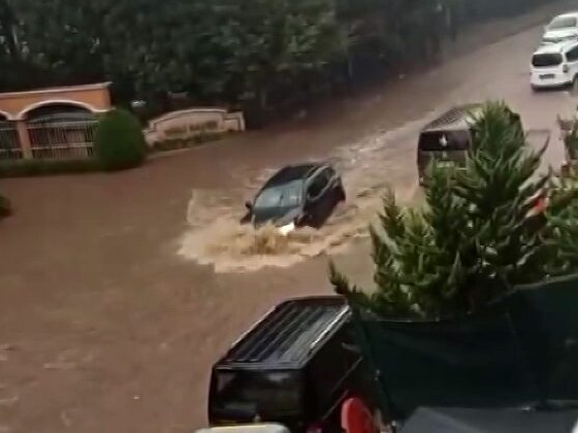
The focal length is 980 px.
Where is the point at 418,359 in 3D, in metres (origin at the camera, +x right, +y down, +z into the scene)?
(0.84, 0.93, 6.32)

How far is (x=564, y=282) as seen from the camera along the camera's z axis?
5.68 metres

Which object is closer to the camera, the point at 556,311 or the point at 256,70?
the point at 556,311

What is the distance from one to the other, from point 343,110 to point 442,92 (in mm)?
2800

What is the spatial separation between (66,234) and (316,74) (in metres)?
10.0

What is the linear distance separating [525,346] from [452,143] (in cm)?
1118

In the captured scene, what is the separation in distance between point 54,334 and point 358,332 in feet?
26.3

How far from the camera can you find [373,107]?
85.9ft

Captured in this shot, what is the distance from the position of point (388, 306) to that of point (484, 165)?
116cm

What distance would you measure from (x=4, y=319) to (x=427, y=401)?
31.2 feet

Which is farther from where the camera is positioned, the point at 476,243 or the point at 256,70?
the point at 256,70

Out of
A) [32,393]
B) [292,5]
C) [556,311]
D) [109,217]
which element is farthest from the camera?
[292,5]

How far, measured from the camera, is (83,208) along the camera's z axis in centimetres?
1969

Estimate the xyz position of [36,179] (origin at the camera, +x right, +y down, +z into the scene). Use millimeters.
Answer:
(-5864, -852, 22738)

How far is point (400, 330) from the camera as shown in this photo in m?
6.27

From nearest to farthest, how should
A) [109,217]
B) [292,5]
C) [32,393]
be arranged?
1. [32,393]
2. [109,217]
3. [292,5]

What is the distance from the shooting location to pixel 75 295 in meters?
14.9

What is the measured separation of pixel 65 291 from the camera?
15.2 m

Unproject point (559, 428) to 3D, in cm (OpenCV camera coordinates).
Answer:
(146, 114, 523)

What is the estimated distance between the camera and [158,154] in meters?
23.7

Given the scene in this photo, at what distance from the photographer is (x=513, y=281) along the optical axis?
21.3 feet

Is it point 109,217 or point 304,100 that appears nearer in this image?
point 109,217

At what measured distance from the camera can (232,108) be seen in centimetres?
2512
